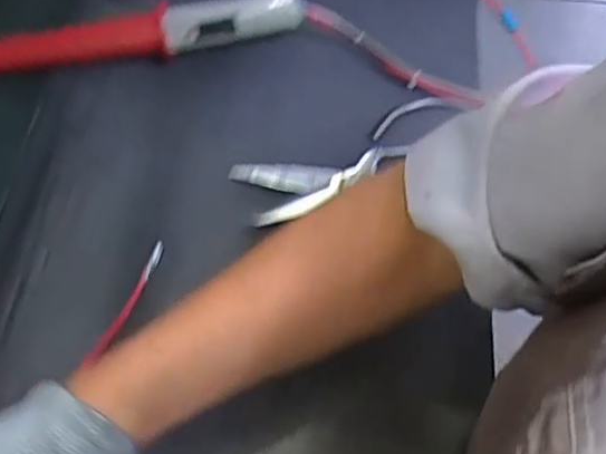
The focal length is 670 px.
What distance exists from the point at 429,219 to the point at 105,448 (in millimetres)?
178

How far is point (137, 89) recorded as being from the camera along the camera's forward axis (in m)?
0.536

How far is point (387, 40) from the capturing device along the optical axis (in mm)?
690

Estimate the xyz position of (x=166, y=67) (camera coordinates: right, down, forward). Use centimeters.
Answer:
(-11.1, -13.0, 54.3)

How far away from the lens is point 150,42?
21.21 inches

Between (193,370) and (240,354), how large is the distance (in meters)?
0.023

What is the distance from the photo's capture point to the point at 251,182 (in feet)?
1.609

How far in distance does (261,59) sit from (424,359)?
28.1 centimetres

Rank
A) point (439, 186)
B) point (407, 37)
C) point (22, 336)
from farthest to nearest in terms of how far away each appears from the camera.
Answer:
point (407, 37), point (22, 336), point (439, 186)

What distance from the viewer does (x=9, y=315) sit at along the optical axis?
1.511 feet

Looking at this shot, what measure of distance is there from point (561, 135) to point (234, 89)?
32.4 cm

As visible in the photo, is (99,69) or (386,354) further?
(99,69)

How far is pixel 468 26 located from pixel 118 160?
1.156ft

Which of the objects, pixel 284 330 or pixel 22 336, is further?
pixel 22 336

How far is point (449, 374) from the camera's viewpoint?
411mm

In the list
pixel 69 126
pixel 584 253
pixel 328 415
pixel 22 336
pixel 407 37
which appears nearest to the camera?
pixel 584 253

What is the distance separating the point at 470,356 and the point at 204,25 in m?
0.330

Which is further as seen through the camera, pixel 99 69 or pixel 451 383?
pixel 99 69

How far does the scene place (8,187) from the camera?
503 mm

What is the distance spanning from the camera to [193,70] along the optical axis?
0.541 metres

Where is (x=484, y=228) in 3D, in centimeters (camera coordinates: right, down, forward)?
(8.2, 0.1, 30.0)

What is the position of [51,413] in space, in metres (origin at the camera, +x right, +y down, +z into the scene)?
(-0.105, 0.078, 0.282)

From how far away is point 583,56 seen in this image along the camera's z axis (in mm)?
2053
